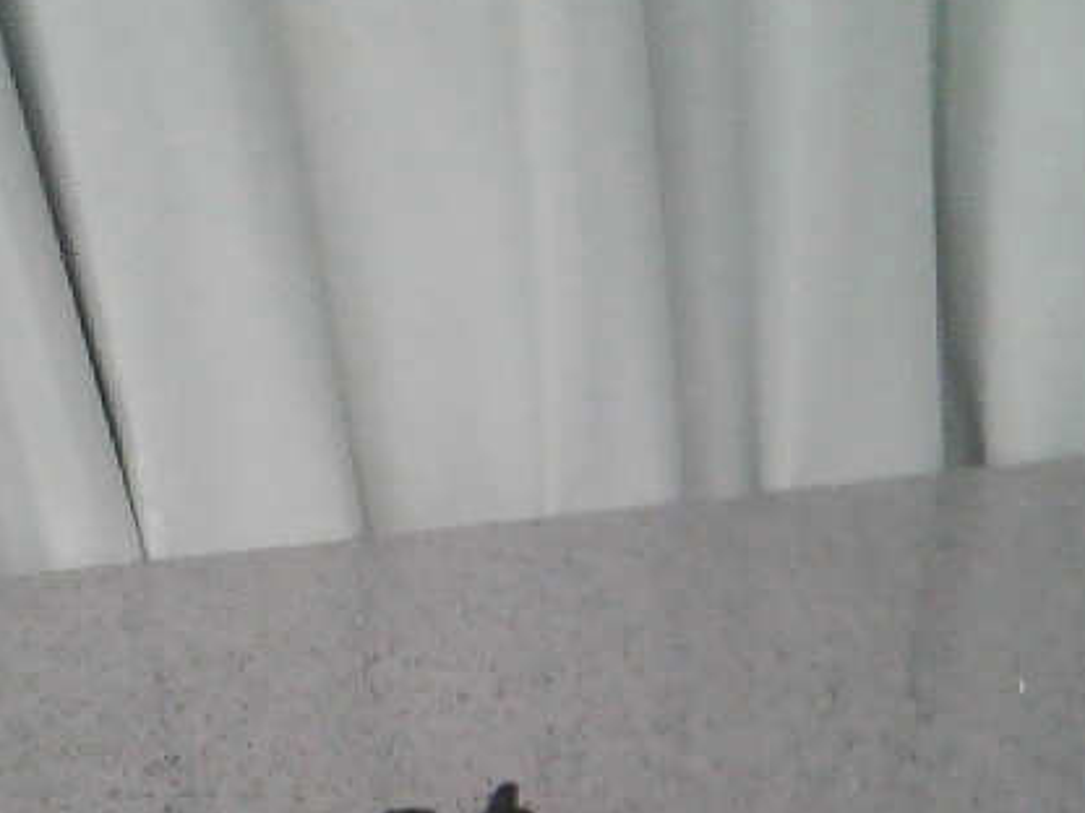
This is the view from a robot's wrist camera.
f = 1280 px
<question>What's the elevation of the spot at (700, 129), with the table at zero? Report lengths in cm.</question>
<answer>About 17.5 cm.</answer>
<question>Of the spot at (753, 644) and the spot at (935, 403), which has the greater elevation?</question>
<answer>The spot at (935, 403).</answer>
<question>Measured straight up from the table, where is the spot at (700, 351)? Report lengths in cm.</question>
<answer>About 7.3 cm.</answer>
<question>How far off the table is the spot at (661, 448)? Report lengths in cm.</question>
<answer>About 3.1 cm.</answer>
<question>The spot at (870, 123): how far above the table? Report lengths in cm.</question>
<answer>About 17.4 cm.</answer>
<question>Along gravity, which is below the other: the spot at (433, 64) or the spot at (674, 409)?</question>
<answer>The spot at (674, 409).</answer>
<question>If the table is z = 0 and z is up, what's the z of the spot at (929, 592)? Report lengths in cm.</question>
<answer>About 0.0 cm.</answer>
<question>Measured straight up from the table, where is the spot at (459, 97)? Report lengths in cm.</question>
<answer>About 19.8 cm.</answer>
